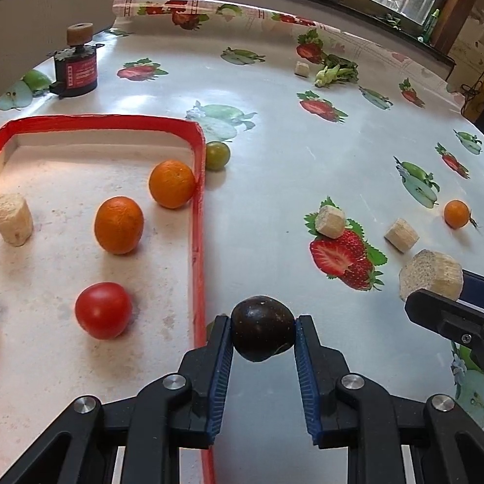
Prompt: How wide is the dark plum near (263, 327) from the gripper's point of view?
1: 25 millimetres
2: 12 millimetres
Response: 1

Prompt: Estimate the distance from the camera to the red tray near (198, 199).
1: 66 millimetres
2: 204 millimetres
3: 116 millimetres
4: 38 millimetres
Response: 2

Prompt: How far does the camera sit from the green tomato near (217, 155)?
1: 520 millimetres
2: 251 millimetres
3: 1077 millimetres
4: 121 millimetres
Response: 2

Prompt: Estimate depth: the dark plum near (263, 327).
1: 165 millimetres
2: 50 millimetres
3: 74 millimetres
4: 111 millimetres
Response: 4

